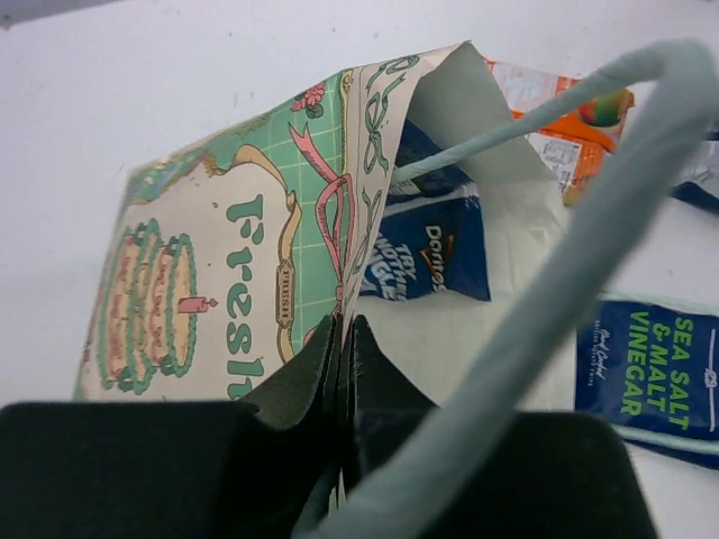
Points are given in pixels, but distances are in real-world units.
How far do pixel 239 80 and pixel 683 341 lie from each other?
457 mm

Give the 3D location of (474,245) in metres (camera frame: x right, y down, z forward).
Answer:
(0.063, -0.016, 0.255)

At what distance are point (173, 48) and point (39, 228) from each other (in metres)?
0.22

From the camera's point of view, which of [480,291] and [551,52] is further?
[551,52]

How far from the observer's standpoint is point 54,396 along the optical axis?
1.193 ft

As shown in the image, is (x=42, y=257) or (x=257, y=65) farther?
(x=257, y=65)

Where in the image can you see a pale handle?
(539, 316)

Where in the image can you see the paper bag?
(226, 282)

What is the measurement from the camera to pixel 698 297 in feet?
1.25

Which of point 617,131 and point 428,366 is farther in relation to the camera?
point 617,131

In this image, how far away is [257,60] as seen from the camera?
1.444ft

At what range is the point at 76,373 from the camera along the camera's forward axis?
0.37 metres

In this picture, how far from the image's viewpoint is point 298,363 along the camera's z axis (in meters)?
0.10

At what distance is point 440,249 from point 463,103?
10.0cm

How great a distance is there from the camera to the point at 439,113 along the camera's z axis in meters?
0.19

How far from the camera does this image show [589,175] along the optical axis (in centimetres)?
37.8

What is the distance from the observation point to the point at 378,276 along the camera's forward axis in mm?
294

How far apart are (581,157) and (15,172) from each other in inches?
20.55

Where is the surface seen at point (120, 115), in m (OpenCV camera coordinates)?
(-0.241, -0.155, 0.425)
